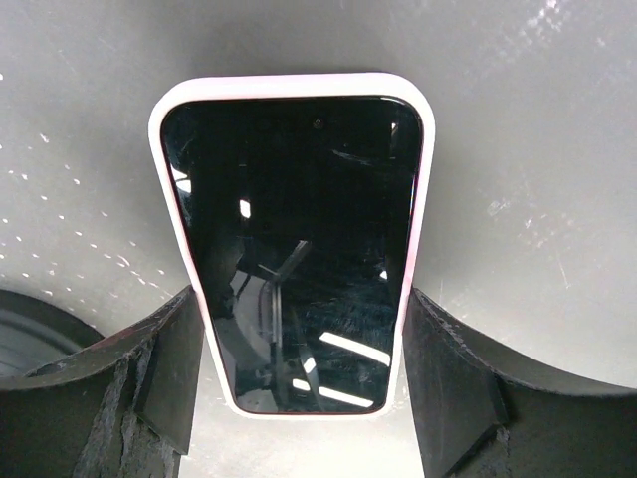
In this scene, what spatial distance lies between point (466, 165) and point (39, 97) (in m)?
0.138

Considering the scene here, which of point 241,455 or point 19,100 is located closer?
point 19,100

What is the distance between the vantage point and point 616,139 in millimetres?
112

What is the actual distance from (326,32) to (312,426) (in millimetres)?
190

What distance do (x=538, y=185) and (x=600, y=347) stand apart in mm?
84

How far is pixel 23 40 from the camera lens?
0.115 m

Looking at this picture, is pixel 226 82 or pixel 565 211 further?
pixel 565 211

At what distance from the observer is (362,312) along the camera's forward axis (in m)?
0.140

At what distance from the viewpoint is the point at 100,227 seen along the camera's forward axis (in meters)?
0.151

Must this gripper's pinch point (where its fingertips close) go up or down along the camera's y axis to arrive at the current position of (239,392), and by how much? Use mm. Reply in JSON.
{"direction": "down", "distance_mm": 46}

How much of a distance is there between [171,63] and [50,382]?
92 millimetres

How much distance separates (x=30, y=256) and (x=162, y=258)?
61 millimetres

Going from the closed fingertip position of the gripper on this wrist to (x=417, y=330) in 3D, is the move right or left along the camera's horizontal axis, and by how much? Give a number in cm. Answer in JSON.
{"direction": "right", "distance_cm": 3.6}

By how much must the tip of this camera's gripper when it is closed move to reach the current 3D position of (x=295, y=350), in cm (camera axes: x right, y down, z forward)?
(-0.5, 2.2, 0.4)

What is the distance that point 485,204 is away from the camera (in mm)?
128

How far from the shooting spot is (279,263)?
12.9cm

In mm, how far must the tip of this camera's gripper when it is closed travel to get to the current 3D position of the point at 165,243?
59

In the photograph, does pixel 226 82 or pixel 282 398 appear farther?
pixel 282 398

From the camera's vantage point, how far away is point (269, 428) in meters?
0.218

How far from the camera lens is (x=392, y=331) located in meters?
0.145

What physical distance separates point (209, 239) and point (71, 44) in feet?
0.230

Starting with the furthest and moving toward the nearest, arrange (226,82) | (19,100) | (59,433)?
(19,100) > (226,82) > (59,433)

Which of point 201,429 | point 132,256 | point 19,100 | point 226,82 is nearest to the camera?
point 226,82

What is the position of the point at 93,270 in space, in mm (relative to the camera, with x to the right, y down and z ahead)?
(-96, 12, 165)

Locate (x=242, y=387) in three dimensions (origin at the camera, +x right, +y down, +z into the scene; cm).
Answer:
(-3.3, 6.3, 16.7)

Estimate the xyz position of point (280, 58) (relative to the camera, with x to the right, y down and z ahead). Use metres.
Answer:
(-0.011, -0.052, 0.110)

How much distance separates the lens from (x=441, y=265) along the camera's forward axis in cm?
14.4
